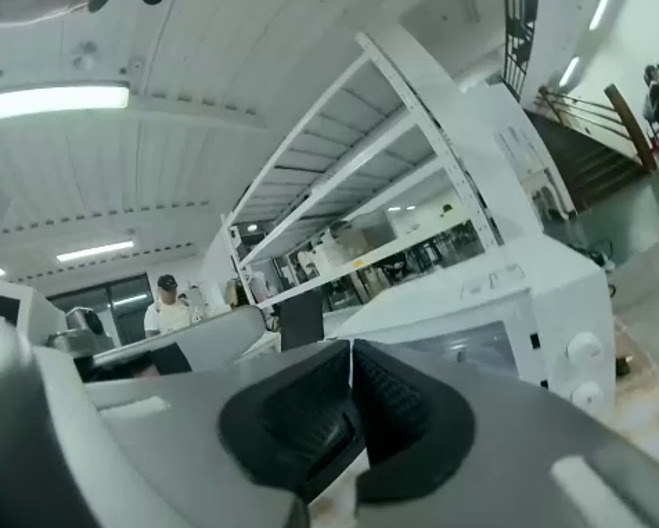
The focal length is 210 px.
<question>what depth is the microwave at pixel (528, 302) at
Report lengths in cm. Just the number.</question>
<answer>18.0</answer>
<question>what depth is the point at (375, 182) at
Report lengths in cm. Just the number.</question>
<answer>126.2</answer>
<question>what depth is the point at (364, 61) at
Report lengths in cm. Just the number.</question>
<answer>69.2</answer>
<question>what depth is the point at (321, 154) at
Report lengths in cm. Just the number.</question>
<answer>142.9</answer>
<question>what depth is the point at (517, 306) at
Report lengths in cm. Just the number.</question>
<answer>18.9</answer>
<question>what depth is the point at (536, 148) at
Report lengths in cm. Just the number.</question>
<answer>168.3</answer>
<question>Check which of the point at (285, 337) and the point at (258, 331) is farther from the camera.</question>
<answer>point at (285, 337)</answer>
